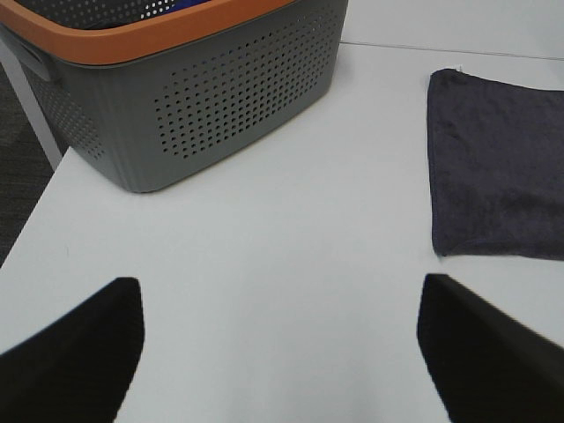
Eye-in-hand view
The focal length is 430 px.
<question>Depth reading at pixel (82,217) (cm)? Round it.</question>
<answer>45 cm</answer>
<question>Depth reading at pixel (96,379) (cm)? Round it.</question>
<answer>9 cm</answer>
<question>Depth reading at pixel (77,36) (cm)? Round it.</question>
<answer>31 cm</answer>
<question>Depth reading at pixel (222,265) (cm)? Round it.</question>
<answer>42 cm</answer>
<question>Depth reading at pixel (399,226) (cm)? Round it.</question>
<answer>46 cm</answer>
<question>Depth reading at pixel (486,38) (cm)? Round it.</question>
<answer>74 cm</answer>
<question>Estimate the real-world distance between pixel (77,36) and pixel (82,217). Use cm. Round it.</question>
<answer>20 cm</answer>
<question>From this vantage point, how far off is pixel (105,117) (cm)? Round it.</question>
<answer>38 cm</answer>
